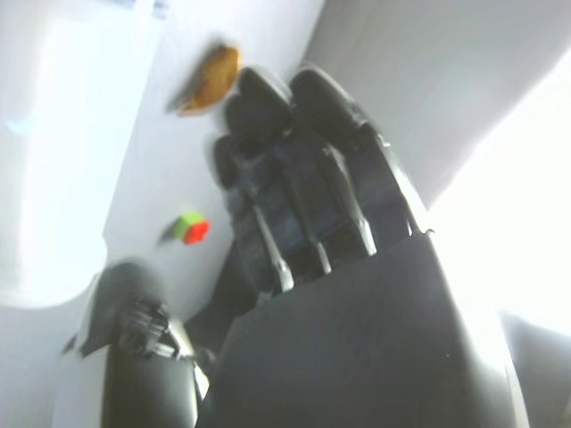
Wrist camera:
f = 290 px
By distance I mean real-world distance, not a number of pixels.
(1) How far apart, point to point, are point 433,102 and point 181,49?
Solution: Approximately 40.4 cm.
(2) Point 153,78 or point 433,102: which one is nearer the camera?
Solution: Point 153,78 is closest.
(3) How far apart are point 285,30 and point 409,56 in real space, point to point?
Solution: approx 23.5 cm
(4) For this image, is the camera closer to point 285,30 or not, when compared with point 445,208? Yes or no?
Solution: Yes.
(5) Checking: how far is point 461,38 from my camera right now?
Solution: Estimated at 41.9 cm.
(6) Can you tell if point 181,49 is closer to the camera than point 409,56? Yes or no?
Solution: Yes.
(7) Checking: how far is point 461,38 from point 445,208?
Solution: About 29.3 cm apart.
